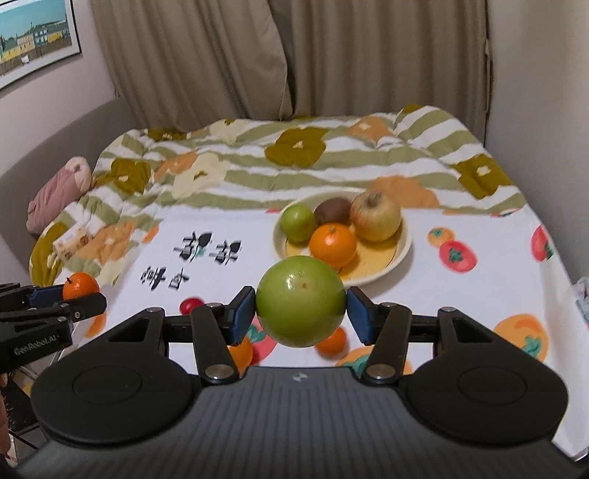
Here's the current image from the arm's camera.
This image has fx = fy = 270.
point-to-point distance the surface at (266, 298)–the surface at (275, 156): 0.956 m.
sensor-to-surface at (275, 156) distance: 1.029 m.
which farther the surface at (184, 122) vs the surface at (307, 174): The surface at (184, 122).
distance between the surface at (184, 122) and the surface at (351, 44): 1.064 m.
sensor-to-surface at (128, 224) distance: 0.875 m.
